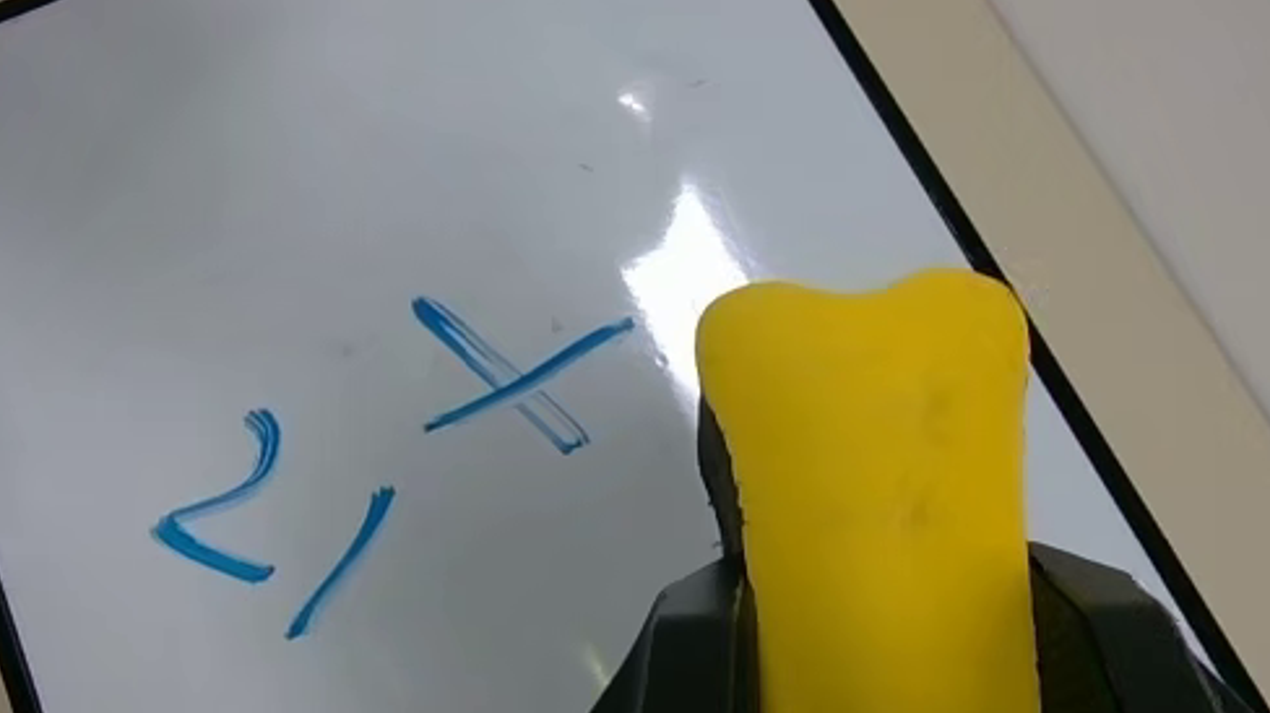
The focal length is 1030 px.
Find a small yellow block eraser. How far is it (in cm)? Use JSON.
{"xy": [883, 657], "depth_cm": 8.5}
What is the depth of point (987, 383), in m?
0.09
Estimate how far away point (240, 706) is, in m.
0.17
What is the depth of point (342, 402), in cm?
18.7
